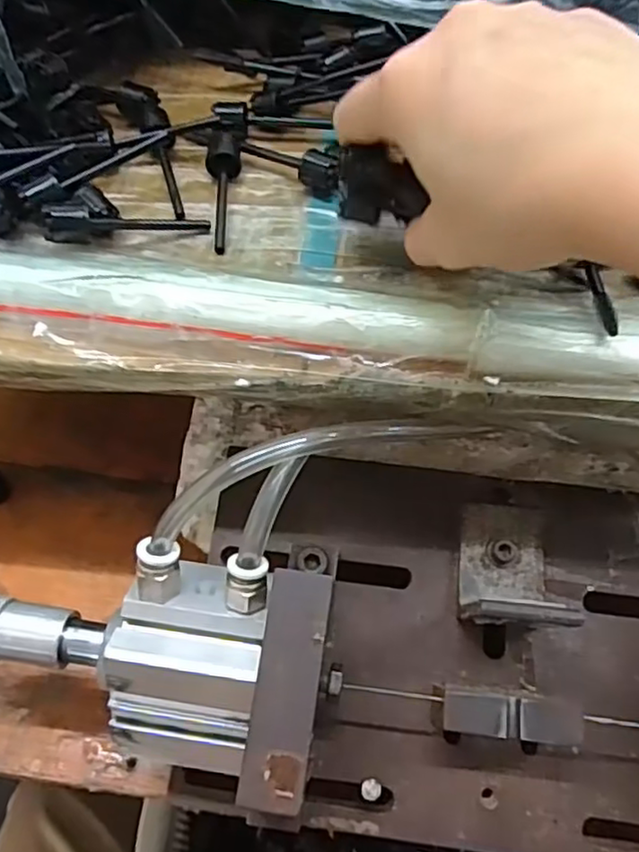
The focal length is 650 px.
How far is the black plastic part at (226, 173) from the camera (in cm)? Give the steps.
Edge pixels: (239, 102), (217, 254)
Real size ≈ 6.7 cm
Size in pixels = √((239 − 217)² + (254 − 102)²) = 154 px
Distance = focal length × real size / size in pixels = 650 × 6.7 / 154 = 28.3 cm
